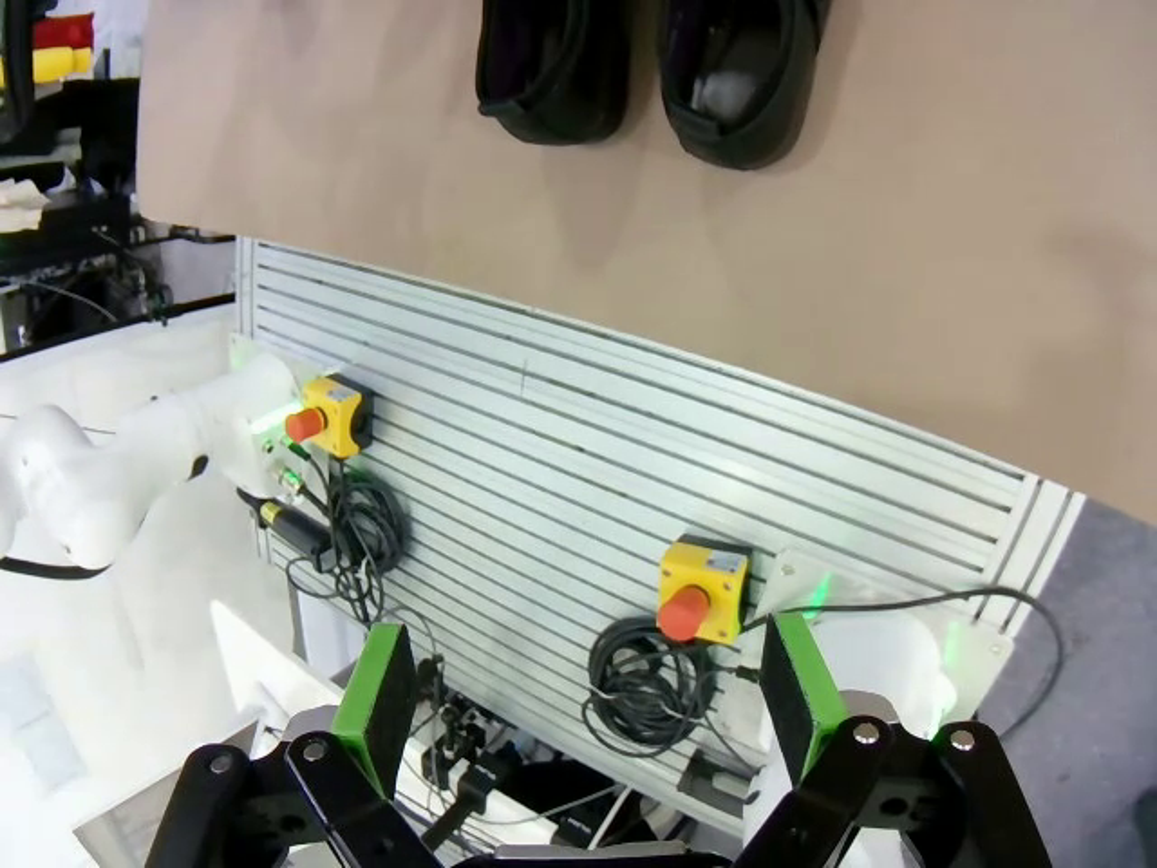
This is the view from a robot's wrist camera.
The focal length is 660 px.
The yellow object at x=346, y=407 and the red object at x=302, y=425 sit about 5.7 cm from each other.
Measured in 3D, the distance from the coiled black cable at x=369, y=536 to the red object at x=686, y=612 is 48.3 cm.
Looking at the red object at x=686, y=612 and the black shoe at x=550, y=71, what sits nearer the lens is the black shoe.
